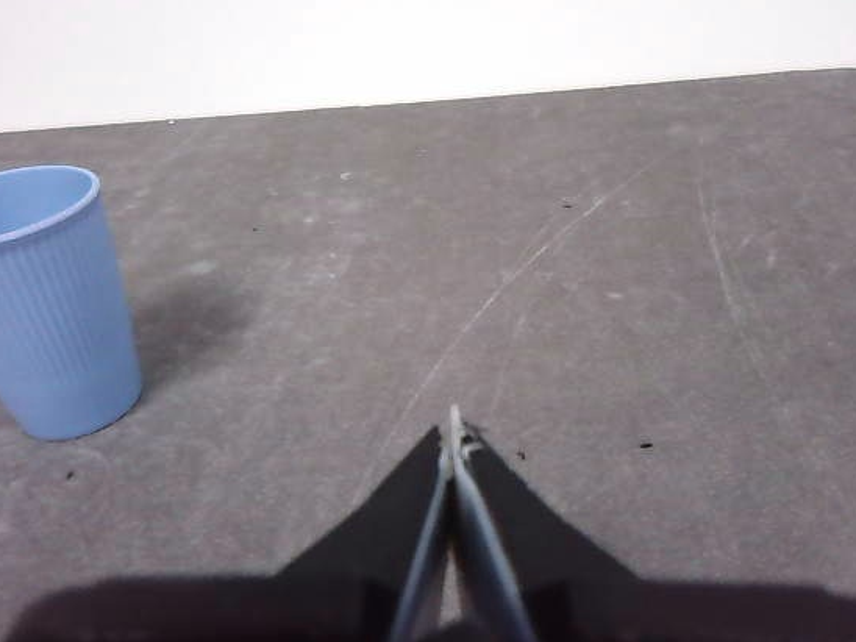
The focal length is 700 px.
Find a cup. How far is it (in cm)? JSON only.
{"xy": [33, 302], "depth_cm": 28.1}
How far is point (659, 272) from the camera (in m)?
0.407
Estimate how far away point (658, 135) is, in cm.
59.5
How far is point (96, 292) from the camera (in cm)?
30.2
